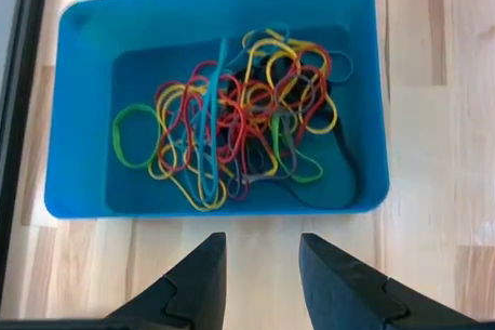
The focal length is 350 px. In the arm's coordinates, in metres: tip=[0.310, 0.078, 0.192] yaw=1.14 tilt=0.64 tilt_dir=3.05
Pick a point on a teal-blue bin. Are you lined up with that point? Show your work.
Teal-blue bin: at (136, 38)
Spot straight below the gripper: (300, 265)
Gap right in the image ~ -0.146 m
Gap up in the image ~ 0.217 m
Image right, in the arm's axes = (cos(yaw), sin(yaw)) = (cos(1.14), sin(1.14)) = (0.418, 0.909)
Image up, in the arm's axes = (-sin(yaw), cos(yaw)) = (-0.909, 0.418)
Move = gap right * image right + gap up * image up = -0.146 * (0.418, 0.909) + 0.217 * (-0.909, 0.418) = (-0.258, -0.042) m
Goal = tip + move = (0.310, 0.078) + (-0.258, -0.042) = (0.052, 0.036) m
Length of the move = sqrt((-0.258)**2 + (-0.042)**2) = 0.261 m
Lined up (within 0.02 m)? 0.261 >= 0.02, so no
